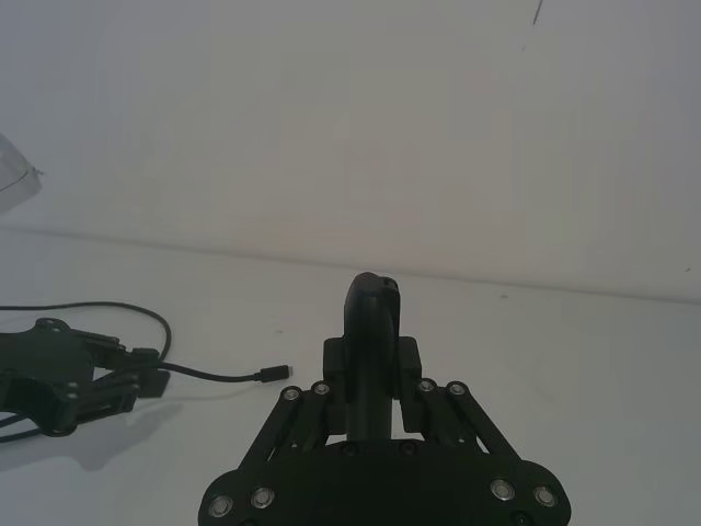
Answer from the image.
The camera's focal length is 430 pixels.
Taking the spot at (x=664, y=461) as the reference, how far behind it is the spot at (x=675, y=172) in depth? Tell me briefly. Around 0.131 metres deeper.
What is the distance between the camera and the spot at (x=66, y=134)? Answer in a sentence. The depth is 0.609 metres.
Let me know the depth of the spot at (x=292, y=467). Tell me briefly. Looks like 0.107 metres.
